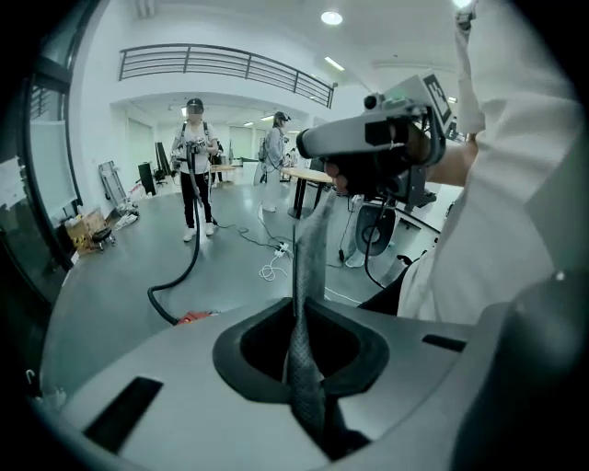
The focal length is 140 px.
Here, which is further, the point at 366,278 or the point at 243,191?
the point at 243,191

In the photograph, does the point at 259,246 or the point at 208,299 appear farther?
the point at 259,246

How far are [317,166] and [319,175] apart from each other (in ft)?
9.225

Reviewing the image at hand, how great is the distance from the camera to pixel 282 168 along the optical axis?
211.0 cm

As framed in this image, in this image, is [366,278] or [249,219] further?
[249,219]

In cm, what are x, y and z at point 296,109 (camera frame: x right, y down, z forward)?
(2.5, -397.7, 360.2)

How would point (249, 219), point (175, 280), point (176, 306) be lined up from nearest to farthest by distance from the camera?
point (176, 306), point (175, 280), point (249, 219)

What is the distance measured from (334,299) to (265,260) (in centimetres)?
80.6

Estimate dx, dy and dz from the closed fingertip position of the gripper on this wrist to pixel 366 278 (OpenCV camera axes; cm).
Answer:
(79.0, 46.6, 132.1)

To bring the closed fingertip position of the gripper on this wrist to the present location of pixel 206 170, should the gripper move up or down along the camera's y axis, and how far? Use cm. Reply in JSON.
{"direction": "up", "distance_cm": 77.8}

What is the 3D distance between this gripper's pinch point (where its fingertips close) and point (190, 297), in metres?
1.331

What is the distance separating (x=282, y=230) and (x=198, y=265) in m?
1.204

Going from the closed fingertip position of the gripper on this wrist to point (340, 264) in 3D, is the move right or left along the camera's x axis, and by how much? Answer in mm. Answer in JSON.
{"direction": "right", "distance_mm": 514}

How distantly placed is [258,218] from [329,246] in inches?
49.04

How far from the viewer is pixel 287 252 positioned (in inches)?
64.47

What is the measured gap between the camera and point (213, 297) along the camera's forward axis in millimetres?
1007

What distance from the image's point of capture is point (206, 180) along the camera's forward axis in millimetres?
1445

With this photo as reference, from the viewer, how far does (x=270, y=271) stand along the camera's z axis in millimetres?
1357

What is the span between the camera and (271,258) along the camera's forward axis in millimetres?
1518

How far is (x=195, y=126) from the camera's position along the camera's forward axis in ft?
3.624

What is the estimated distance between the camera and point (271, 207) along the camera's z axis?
251.2 cm

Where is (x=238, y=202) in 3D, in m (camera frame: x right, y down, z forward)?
(-1.180, -0.613, 2.721)

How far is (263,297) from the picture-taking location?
1.101m

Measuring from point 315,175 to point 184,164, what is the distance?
1755 millimetres

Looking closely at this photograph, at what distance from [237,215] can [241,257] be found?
1.038 metres

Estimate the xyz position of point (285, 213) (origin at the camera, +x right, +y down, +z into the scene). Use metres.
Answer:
(-0.189, -0.344, 2.540)

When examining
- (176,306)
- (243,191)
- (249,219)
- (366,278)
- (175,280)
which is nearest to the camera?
(176,306)
